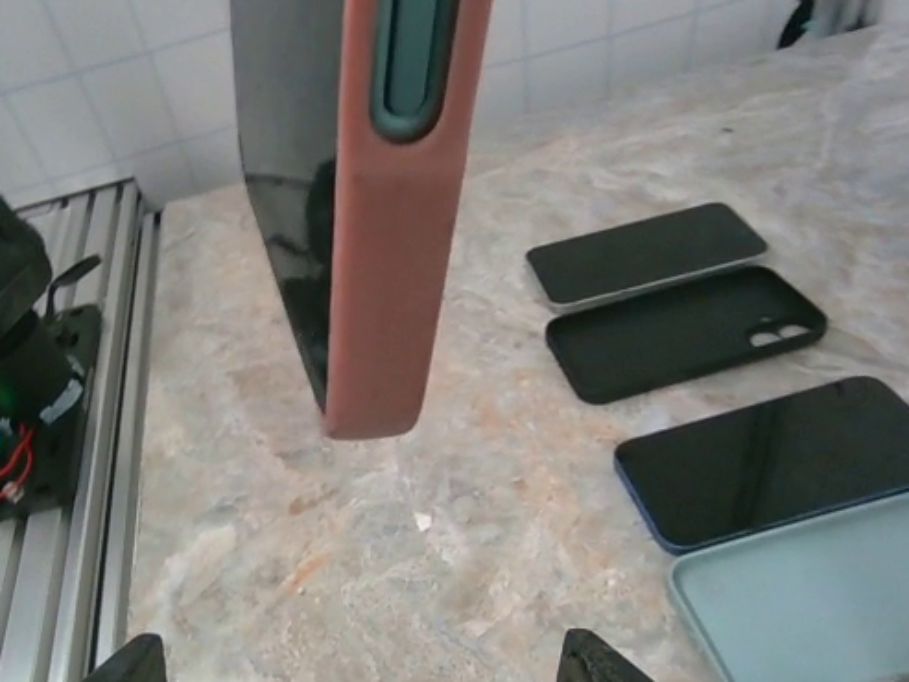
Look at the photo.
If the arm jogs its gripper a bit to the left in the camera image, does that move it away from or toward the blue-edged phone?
Away from.
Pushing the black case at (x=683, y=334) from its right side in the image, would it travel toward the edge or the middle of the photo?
The middle.
